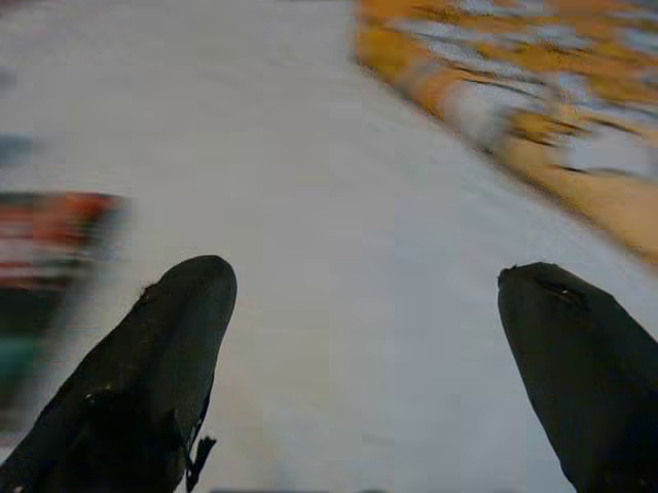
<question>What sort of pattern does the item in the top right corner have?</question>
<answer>Blotchy orange and whitish patches</answer>
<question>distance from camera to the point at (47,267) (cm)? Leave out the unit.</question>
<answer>30.2</answer>
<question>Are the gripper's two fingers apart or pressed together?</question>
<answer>Apart, with a wide gap</answer>
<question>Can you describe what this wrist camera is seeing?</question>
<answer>Two dark gripper fingers reach in from the bottom corners over a pale, mostly bare surface. A blurry orange and whitish item is at the top right, and a blurry red and dark item is at the left edge. The picture is soft, so fine details and any printing can't be made out.</answer>
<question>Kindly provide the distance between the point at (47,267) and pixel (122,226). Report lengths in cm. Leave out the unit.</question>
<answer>6.8</answer>
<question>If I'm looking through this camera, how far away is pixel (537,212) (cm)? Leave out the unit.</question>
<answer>43.5</answer>
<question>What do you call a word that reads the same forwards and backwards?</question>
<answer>A palindrome</answer>
